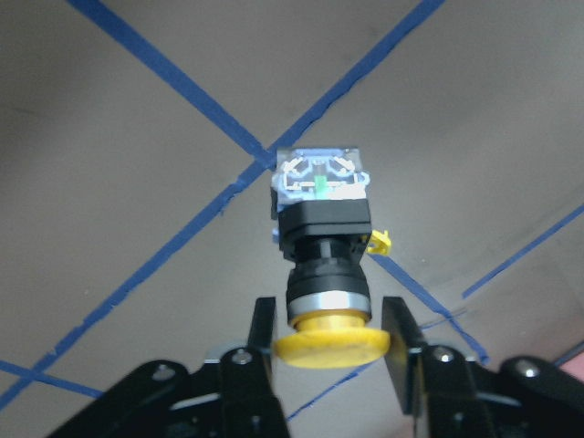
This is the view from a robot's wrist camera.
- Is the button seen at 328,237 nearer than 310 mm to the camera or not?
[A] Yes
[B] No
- A
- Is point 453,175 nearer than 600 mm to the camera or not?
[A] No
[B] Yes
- B
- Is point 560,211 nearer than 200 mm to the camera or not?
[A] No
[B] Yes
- A
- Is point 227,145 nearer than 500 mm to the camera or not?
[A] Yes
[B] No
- A
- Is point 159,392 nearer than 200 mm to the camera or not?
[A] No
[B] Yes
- B
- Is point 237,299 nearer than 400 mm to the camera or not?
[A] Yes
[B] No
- A
